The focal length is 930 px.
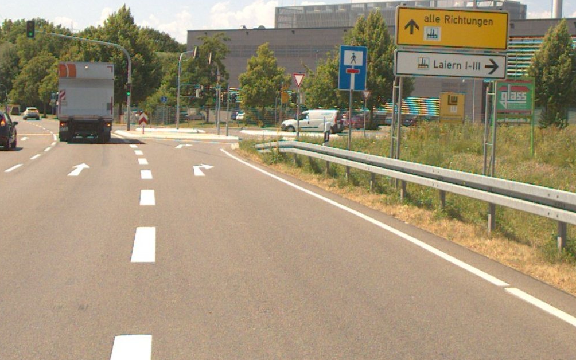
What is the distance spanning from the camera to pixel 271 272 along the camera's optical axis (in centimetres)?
908

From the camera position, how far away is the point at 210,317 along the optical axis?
7159mm

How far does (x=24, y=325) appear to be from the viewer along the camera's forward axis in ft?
22.1

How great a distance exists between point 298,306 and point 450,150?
1330 inches

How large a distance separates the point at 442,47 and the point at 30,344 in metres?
13.1

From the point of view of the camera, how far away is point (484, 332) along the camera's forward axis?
6.71m

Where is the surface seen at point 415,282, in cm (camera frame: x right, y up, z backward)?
(118, -90, -867)

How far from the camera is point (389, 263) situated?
9.67 m

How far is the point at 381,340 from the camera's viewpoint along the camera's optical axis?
254 inches

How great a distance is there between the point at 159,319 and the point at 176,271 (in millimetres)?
2084

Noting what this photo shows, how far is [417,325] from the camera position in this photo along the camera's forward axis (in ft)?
22.7

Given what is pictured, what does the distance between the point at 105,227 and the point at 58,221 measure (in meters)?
0.94

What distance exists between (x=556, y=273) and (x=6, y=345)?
17.4ft

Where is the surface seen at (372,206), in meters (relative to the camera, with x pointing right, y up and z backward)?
(1.41, -0.41, -15.60)

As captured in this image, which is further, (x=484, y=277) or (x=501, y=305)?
(x=484, y=277)

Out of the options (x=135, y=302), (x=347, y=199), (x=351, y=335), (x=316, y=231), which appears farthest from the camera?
(x=347, y=199)

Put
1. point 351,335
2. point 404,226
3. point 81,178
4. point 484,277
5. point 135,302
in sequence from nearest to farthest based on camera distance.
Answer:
point 351,335, point 135,302, point 484,277, point 404,226, point 81,178

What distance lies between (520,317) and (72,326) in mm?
3383

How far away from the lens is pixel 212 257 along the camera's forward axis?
32.8 ft

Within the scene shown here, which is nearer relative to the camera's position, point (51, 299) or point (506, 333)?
point (506, 333)

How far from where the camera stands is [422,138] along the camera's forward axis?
49.1 metres

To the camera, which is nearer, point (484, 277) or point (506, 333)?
point (506, 333)

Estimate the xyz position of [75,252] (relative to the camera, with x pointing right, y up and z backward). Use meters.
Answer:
(-2.31, -0.75, -10.09)
